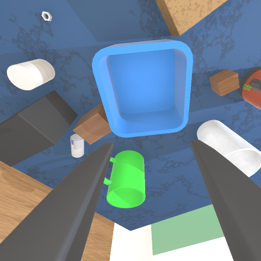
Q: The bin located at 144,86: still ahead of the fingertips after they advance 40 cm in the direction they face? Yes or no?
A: no
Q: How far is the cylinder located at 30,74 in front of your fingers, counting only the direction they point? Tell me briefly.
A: Estimated 10.6 cm.
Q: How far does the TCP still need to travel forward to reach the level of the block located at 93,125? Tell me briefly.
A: 11.7 cm ahead.
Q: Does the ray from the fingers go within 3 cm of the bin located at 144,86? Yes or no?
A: yes
